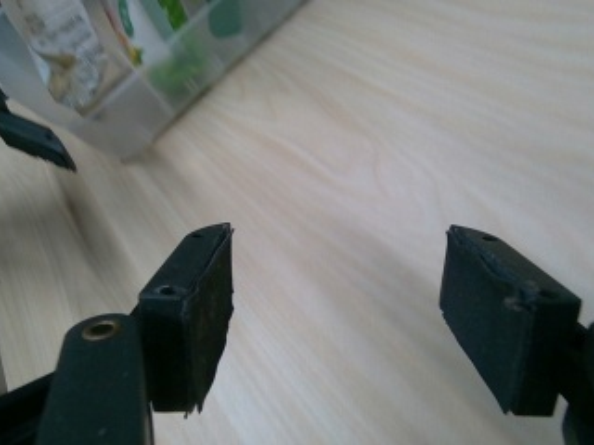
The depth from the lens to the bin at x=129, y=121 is 283 millimetres.
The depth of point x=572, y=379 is 67 millimetres.
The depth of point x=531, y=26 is 221 millimetres.
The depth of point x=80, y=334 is 66 millimetres.
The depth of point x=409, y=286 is 179 millimetres.
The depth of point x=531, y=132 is 191 millimetres.
